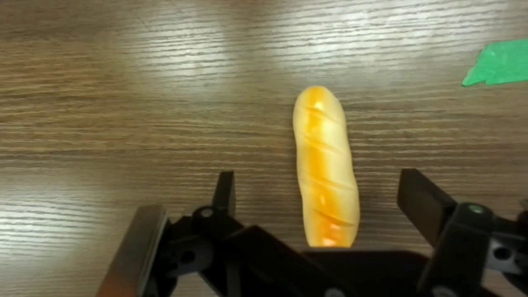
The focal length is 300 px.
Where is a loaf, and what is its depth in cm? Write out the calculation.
Pixel: (325, 165)
Opposite edges: (296, 171), (352, 163)
Size in the image = sqrt((352 - 296)**2 + (171 - 163)**2) = 57 px
Physical size ~ 3.5 cm
Depth = focal length * physical size / size in the image = 300 * 3.5 / 57 = 18.4 cm
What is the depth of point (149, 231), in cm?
10.1
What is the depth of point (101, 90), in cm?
21.6
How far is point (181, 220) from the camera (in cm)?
11.9
